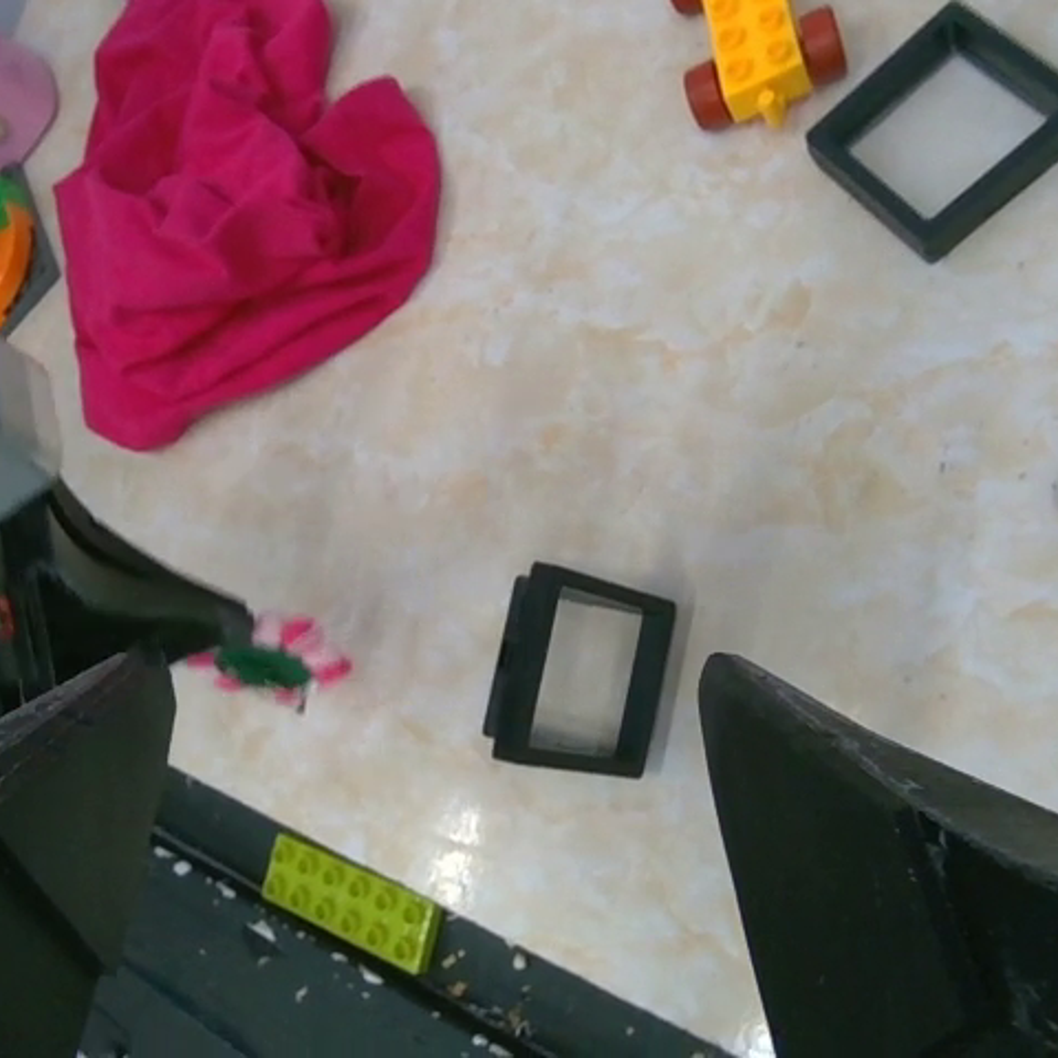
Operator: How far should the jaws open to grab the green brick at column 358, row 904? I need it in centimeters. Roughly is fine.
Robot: About 3 cm.
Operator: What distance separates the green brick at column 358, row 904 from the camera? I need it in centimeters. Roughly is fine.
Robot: About 44 cm.
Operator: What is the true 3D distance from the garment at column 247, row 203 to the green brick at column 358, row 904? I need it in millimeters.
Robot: About 331 mm.
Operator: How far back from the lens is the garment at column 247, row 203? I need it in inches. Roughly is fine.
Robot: About 18 in.
